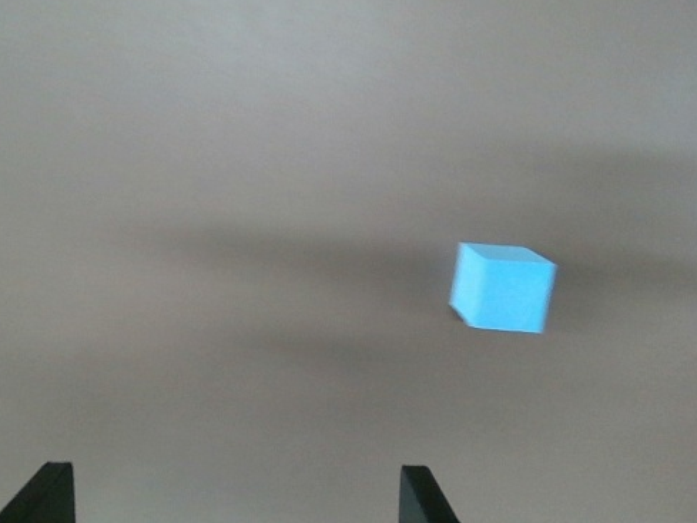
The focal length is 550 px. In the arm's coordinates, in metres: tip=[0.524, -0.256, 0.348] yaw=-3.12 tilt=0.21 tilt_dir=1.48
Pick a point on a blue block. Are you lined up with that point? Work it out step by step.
Blue block: at (502, 282)
Where the gripper would land: (270, 225)
Gap right in the image: about 0.184 m
Gap up in the image: about -0.034 m
Image right, in the arm's axes = (cos(yaw), sin(yaw)) = (cos(-3.12), sin(-3.12)) = (-1.000, -0.022)
Image up, in the arm's axes = (-sin(yaw), cos(yaw)) = (0.022, -1.000)
Move = gap right * image right + gap up * image up = 0.184 * (-1.000, -0.022) + (-0.034) * (0.022, -1.000) = (-0.185, 0.030) m
Goal = tip + move = (0.524, -0.256) + (-0.185, 0.030) = (0.339, -0.226) m
Length of the move = sqrt((-0.185)^2 + 0.030^2) = 0.187 m
Lined up (within 0.02 m)? 0.187 >= 0.02, so no
